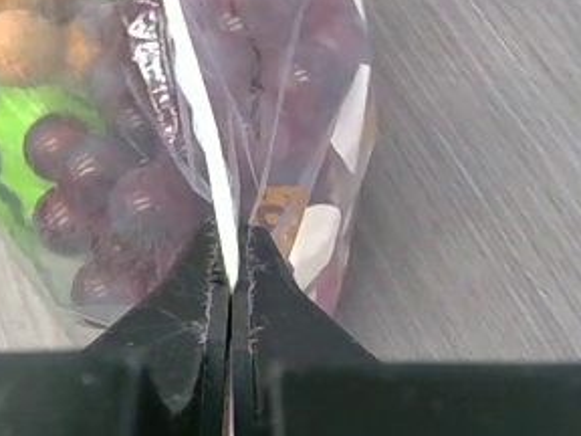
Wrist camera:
how far behind the point at (7, 29), depth-wise, is the point at (388, 35)?

About 18.2 centimeters further away.

how far behind the point at (279, 97), depth-wise, is the point at (420, 105)?

About 18.4 centimeters further away.

how far behind the point at (251, 69), depth-wise, is the point at (571, 231)?

About 16.4 centimeters further away.

Quick check: how far is the point at (279, 97) from the point at (420, 105)?

Roughly 19.7 centimeters in a straight line.

What's the distance from my viewpoint to the point at (132, 194)?

19.7 centimeters or so.

The point at (388, 35) is how far from the point at (7, 29)?

Looks like 22.5 centimeters.

